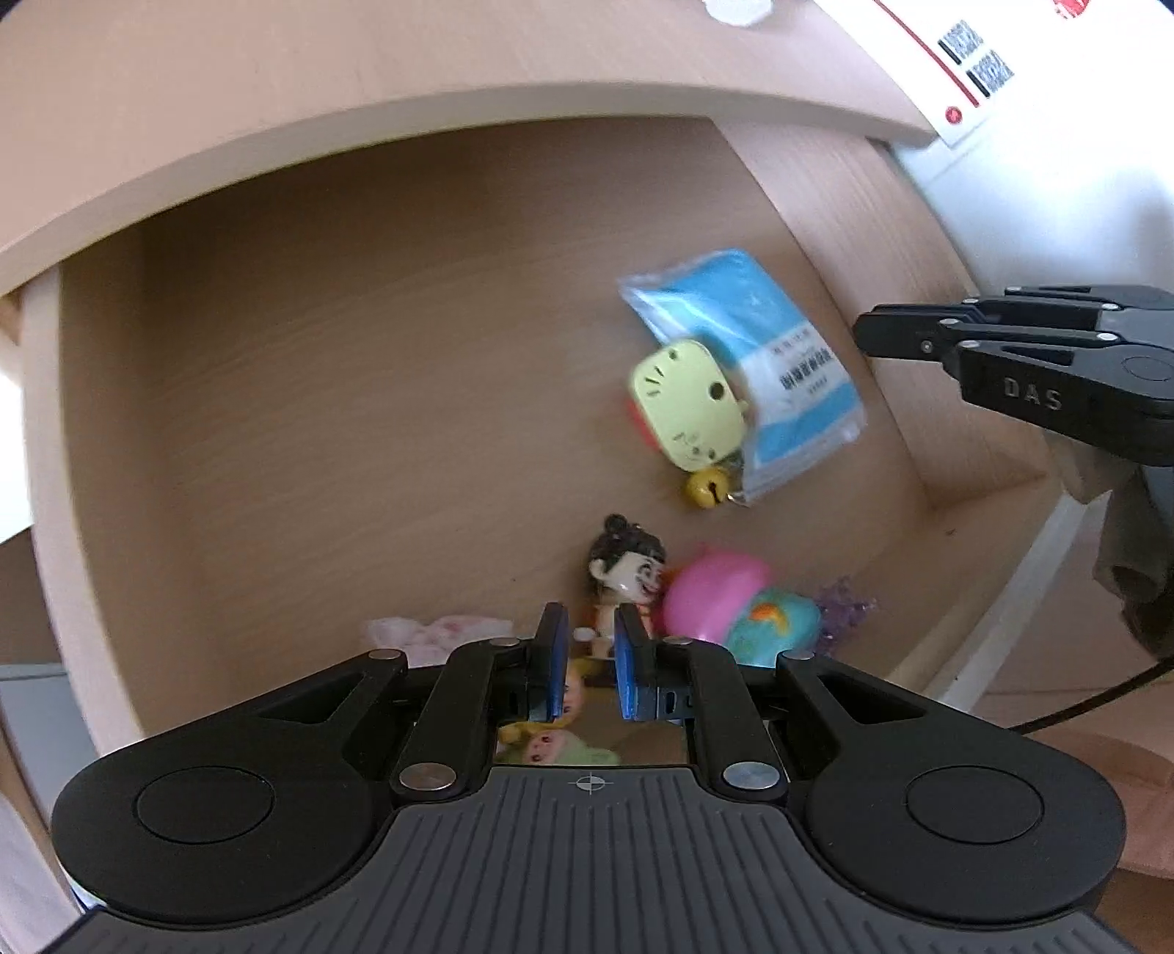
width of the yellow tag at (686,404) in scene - 41 mm
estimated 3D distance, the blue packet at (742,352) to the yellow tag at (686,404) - 39 mm
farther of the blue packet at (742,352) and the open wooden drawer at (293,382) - The blue packet
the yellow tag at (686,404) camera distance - 230 mm
